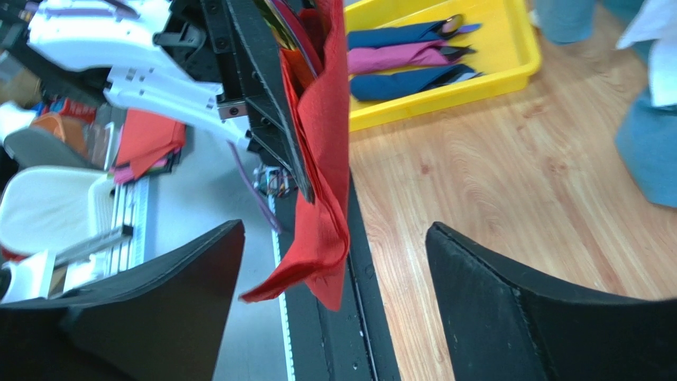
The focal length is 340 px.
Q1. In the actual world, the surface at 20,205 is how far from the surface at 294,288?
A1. Approximately 120.6 centimetres.

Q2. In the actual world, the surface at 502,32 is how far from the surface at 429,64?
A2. Approximately 12.0 centimetres.

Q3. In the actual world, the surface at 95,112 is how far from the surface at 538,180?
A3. Approximately 301.2 centimetres.

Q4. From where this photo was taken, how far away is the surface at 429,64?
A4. 56.7 centimetres or so.

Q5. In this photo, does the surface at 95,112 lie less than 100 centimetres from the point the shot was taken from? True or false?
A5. false

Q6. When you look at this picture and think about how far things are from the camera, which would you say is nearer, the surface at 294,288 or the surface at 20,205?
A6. The surface at 294,288.

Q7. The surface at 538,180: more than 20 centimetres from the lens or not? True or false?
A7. true

